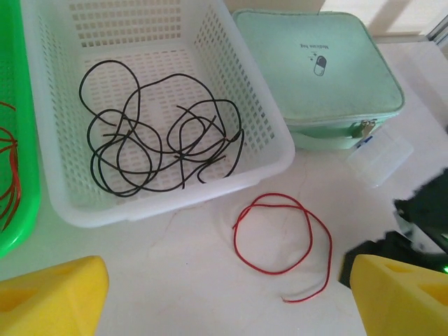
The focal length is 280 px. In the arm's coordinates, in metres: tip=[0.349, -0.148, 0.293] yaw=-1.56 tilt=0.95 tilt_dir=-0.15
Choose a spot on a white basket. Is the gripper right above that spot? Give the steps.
White basket: at (140, 208)
Spot straight below the gripper: (179, 299)
Offset right in the image ≈ -0.049 m
Offset up in the image ≈ 0.075 m
Image right, in the arm's axes = (cos(yaw), sin(yaw)) = (cos(-1.56), sin(-1.56)) = (0.011, -1.000)
Image up, in the arm's axes = (-sin(yaw), cos(yaw)) = (1.000, 0.011)
Move = offset right × image right + offset up × image up = -0.049 × (0.011, -1.000) + 0.075 × (1.000, 0.011) = (0.074, 0.050) m
Goal = tip + move = (0.349, -0.148) + (0.074, 0.050) = (0.423, -0.098) m
Distance to move = √(0.074² + 0.050²) = 0.089 m
Lined up (within 0.02 m)? 0.089 ≥ 0.02, so no
